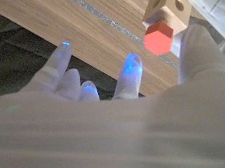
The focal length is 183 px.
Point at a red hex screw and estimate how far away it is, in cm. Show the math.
Pixel: (158, 38)
Endpoints: (144, 36), (172, 40)
Size in the image = sqrt((172 - 144)^2 + (40 - 36)^2) = 28 px
Actual size ≈ 2.2 cm
Depth = focal length * actual size / size in the image = 183 * 2.2 / 28 = 14.4 cm
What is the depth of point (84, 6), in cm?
38.7
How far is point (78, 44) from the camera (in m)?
0.55
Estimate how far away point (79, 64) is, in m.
0.63
